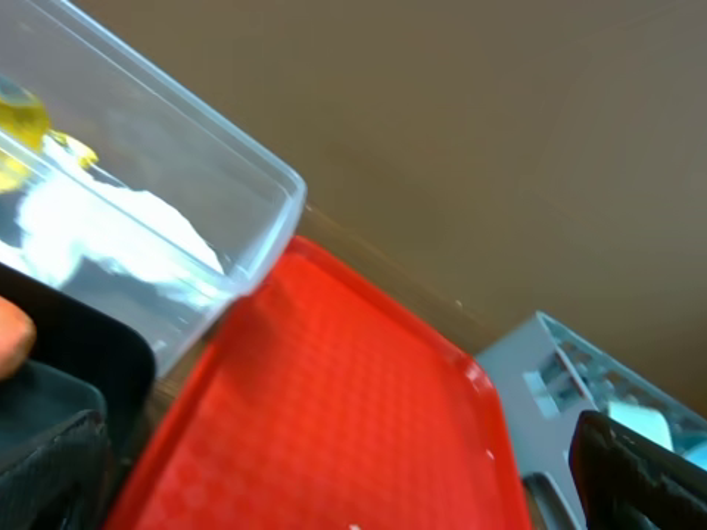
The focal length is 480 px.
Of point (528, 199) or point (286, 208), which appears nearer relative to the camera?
point (286, 208)

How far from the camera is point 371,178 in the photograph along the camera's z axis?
1.969 feet

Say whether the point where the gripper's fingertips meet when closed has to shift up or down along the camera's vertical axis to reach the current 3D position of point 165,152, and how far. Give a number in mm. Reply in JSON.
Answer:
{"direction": "up", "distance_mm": 125}

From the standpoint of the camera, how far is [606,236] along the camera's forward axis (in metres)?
0.65

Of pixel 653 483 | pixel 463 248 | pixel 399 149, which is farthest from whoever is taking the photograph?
pixel 463 248

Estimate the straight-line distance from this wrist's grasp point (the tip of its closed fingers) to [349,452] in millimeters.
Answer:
264

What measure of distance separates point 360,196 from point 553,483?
0.38 m

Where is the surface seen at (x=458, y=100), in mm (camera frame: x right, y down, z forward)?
(121, -190, 553)

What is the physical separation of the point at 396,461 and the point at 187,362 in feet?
0.58

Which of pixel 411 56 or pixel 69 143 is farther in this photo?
pixel 411 56

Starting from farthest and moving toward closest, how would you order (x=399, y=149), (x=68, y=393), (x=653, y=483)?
(x=399, y=149), (x=68, y=393), (x=653, y=483)

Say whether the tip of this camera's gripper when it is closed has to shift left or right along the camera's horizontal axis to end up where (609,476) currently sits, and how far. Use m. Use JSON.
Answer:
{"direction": "right", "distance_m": 0.047}

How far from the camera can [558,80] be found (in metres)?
0.55

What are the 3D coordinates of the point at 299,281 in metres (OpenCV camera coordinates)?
(-0.052, 0.016, 0.462)

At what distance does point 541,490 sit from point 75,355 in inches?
16.44

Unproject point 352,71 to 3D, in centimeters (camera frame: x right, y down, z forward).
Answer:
(-0.1, -21.6, 53.3)

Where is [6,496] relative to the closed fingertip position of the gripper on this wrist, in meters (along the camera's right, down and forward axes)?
(-0.046, -0.001, -0.029)

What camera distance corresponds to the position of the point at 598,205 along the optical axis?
2.065 feet

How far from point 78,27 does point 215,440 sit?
0.31 m

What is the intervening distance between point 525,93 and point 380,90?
6.56 inches

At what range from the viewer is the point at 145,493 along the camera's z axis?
0.744ft

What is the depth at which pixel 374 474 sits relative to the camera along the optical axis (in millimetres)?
340

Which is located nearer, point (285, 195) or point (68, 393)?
point (68, 393)

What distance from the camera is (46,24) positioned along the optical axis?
34.3 centimetres

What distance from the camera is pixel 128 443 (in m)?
0.22

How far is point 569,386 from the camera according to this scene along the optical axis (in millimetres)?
476

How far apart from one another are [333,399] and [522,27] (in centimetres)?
43.5
